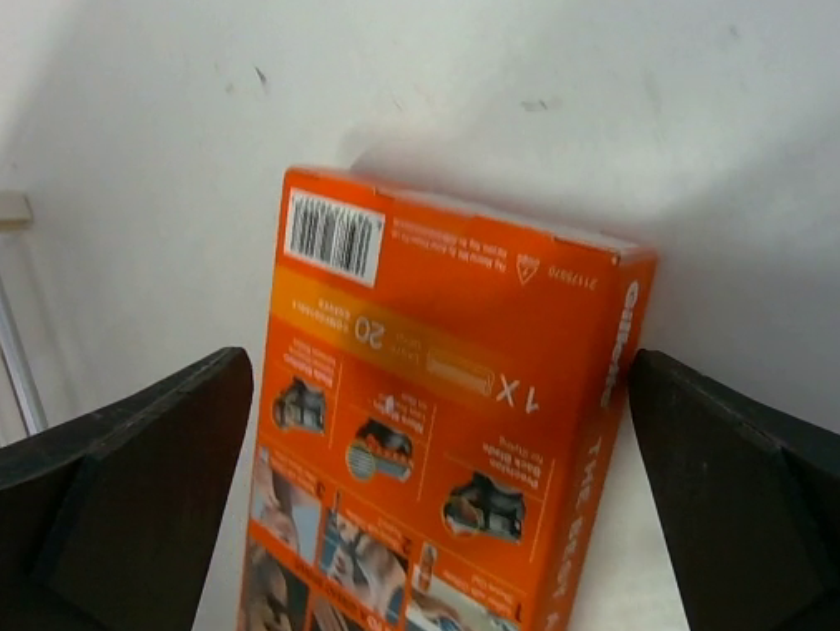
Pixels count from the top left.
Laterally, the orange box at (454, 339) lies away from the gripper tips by 0.2 in right.
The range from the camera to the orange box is 5.6 in.
